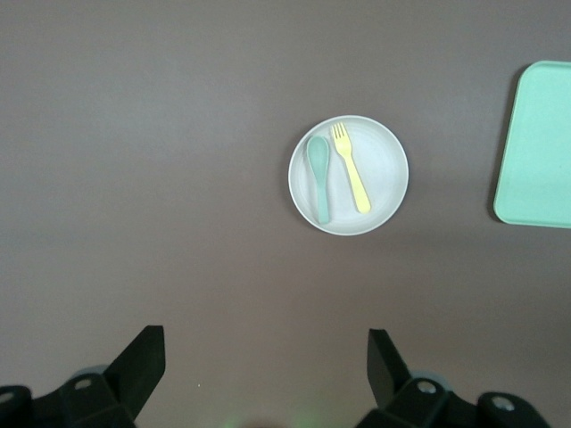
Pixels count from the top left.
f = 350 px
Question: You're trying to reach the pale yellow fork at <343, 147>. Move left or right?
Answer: right

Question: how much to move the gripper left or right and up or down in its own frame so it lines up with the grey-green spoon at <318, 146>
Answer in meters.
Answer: 0.057 to the right; 0.141 up

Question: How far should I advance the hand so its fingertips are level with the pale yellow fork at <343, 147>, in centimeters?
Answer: 40.3

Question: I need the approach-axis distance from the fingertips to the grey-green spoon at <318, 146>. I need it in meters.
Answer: 0.397

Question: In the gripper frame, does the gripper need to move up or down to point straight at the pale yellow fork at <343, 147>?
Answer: up

